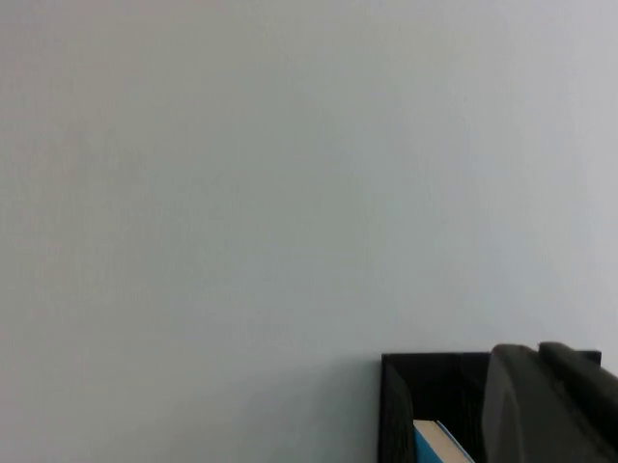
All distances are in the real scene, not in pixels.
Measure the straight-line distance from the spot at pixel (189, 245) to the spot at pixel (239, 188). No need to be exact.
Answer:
3 inches
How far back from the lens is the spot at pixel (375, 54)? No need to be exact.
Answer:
24 inches
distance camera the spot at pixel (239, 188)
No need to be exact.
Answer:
24 inches
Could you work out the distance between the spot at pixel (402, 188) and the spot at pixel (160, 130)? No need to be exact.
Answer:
10 inches
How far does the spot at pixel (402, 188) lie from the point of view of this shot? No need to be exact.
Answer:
24 inches
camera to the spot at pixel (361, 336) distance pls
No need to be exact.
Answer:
25 inches
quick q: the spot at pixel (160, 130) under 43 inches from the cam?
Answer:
yep
